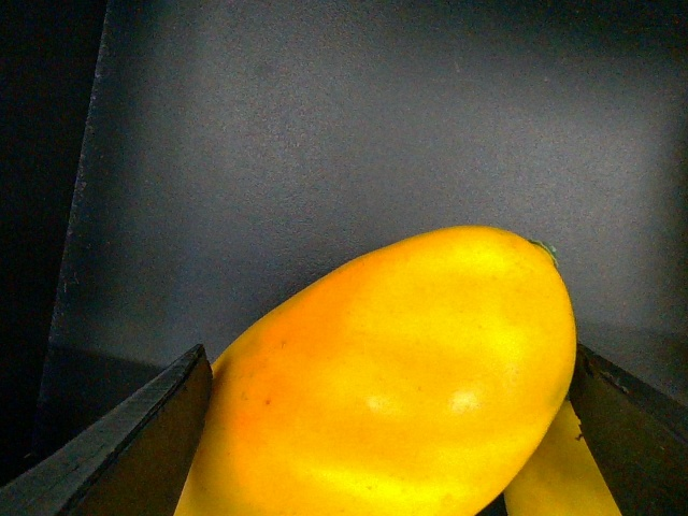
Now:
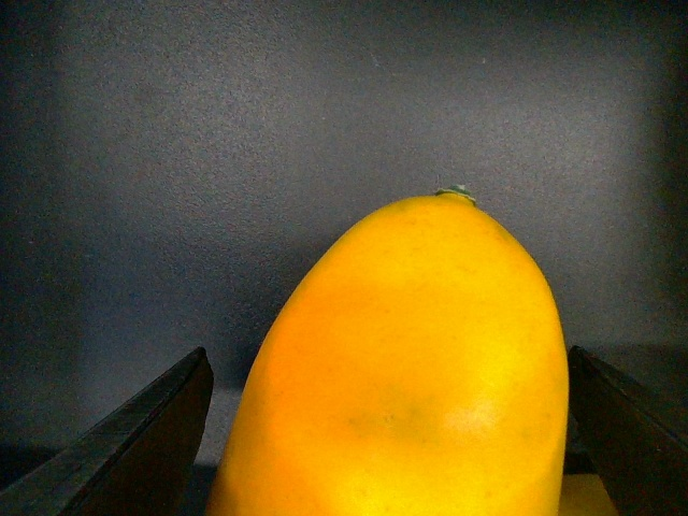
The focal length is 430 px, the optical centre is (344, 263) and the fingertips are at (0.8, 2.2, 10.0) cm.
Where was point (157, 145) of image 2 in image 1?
[267, 113]
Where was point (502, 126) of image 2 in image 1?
[555, 133]
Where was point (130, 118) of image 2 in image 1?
[248, 88]
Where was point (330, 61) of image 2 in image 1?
[419, 62]
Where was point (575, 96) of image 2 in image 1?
[619, 116]
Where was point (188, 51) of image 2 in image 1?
[304, 39]
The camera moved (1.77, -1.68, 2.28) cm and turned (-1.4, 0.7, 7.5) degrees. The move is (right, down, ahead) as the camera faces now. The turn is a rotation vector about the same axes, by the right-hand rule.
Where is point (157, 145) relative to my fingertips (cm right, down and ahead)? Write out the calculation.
Match in image 1: (267, 113)
Lens distortion: small
With the camera's turn undone = (267, 113) rotated by (1.4, -0.7, -7.5) degrees = (241, 113)
Shift in x = 241 - 157 = 84 px
Pixels from centre = 241 - 344 = -103 px
Depth = (focal length * move right - pixels from centre * move ahead) / shift = (430 * 1.77 - (-103) * 2.28) / 84 = (761.1 - (-234.84)) / 84 = 995.94 / 84 = 11.9 cm
Right of the camera = (x - centre x) * depth / focal length = (157 - 344) * 11.9 / 430 = -5.2 cm
Down from the camera = (y - centre y) * depth / focal length = (145 - 263) * 11.9 / 430 = -3.3 cm
From the fingertips = (right, down, depth) - fingertips = (-5.2, -3.3, 11.9) - (0.8, 2.2, 10.0) = (-6.0, -5.5, 1.9) cm
If I closed now, would that point be between the fingertips? no
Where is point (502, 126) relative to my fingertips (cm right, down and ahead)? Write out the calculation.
Match in image 1: (555, 133)
Lens distortion: small
With the camera's turn undone = (555, 133) rotated by (1.4, -0.7, -7.5) degrees = (531, 96)
Shift in y = 96 - 126 = -30 px
Pixels from centre = 96 - 263 = -167 px
Depth = (focal length * move down - pixels from centre * move ahead) / shift = (430 * (-1.68) - (-167) * 2.28) / (-30) = (-722.4 - (-380.76)) / (-30) = -341.64 / (-30) = 11.4 cm
Right of the camera = (x - centre x) * depth / focal length = (502 - 344) * 11.4 / 430 = 4.2 cm
Down from the camera = (y - centre y) * depth / focal length = (126 - 263) * 11.4 / 430 = -3.6 cm
From the fingertips = (right, down, depth) - fingertips = (4.2, -3.6, 11.4) - (0.8, 2.2, 10.0) = (3.4, -5.8, 1.4) cm
If I closed now, would that point be between the fingertips? no
